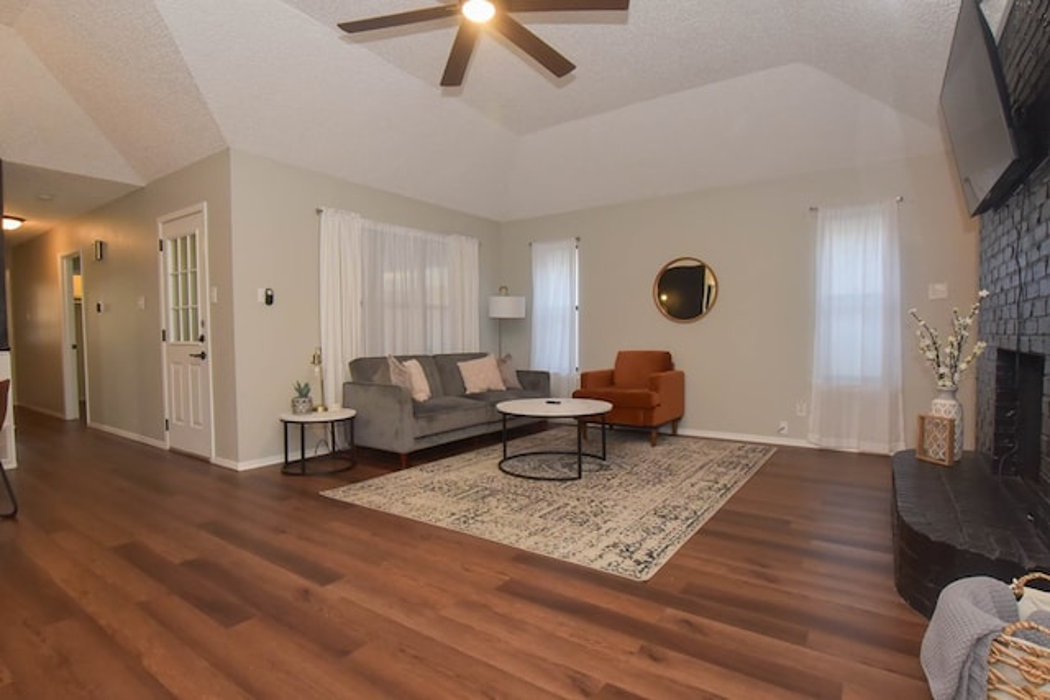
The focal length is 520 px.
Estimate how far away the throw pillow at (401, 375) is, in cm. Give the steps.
Edge pixels: (394, 356), (403, 389)
Actual span ≈ 30.7 cm
Span in the image = √((403 − 394)² + (389 − 356)²) = 34 px
Distance from the camera = focal length × actual span ÷ span in the image = 520 × 30.7 ÷ 34 = 469.5 cm
